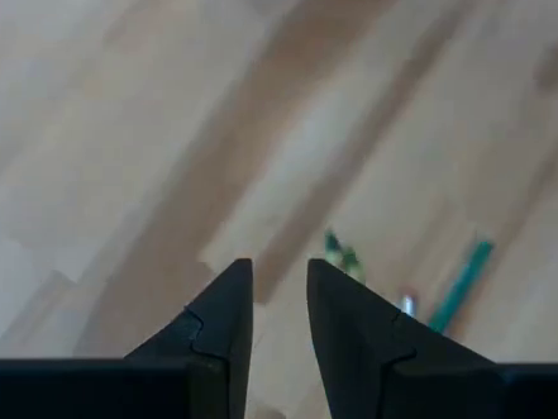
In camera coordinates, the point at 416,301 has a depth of twenty-four centimetres.
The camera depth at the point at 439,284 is twenty-four centimetres.
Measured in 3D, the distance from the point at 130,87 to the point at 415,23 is seventeen centimetres.
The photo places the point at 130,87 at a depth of twenty-two centimetres.
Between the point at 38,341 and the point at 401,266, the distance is twenty centimetres.
